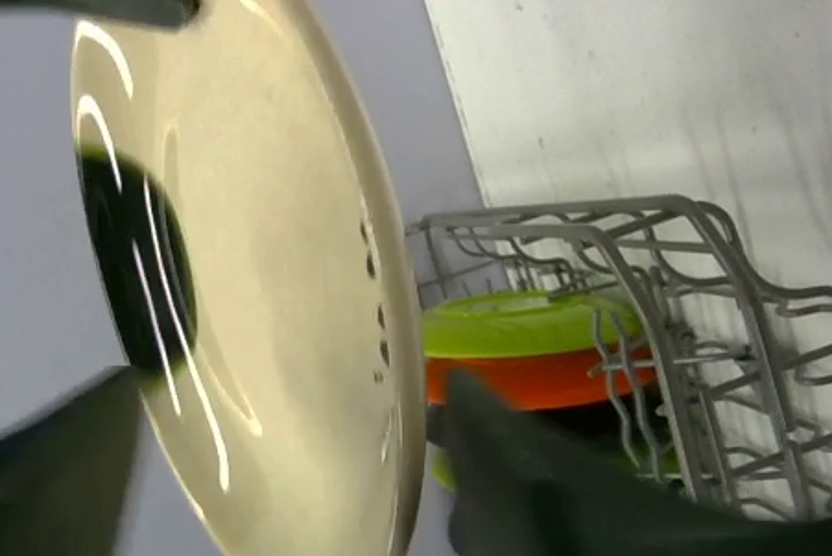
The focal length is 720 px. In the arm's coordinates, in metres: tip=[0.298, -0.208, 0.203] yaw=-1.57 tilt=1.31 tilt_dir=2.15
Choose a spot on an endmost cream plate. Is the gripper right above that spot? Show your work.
Endmost cream plate: pixel (253, 163)
Going straight down, the gripper lands: right of the image
Error right in the image ≈ -0.044 m
Error up in the image ≈ 0.007 m
Image right, in the arm's axes = (cos(yaw), sin(yaw)) = (cos(-1.57), sin(-1.57)) = (0.001, -1.000)
Image up, in the arm's axes = (-sin(yaw), cos(yaw)) = (1.000, 0.001)
Move = error right · image right + error up · image up = -0.044 · (0.001, -1.000) + 0.007 · (1.000, 0.001) = (0.007, 0.044) m
New position = tip + move = (0.298, -0.208) + (0.007, 0.044) = (0.305, -0.164) m
Length of the move = √(0.007² + 0.044²) = 0.045 m
Lined up (within 0.02 m)? 0.045 ≥ 0.02, so no
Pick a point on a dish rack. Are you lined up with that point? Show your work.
Dish rack: pixel (779, 410)
Going straight down, the gripper lands: right of the image
Error right in the image ≈ 0.074 m (measured in the arm's xy plane; from this camera angle, the point appears left of the landing spot)
Error up in the image ≈ -0.169 m
Image right, in the arm's axes = (cos(yaw), sin(yaw)) = (cos(-1.57), sin(-1.57)) = (0.001, -1.000)
Image up, in the arm's axes = (-sin(yaw), cos(yaw)) = (1.000, 0.001)
Move = error right · image right + error up · image up = 0.074 · (0.001, -1.000) + (-0.169) · (1.000, 0.001) = (-0.169, -0.074) m
New position = tip + move = (0.298, -0.208) + (-0.169, -0.074) = (0.129, -0.282) m
Length of the move = √((-0.169)² + (-0.074)²) = 0.184 m
Lined up (within 0.02 m)? 0.184 ≥ 0.02, so no
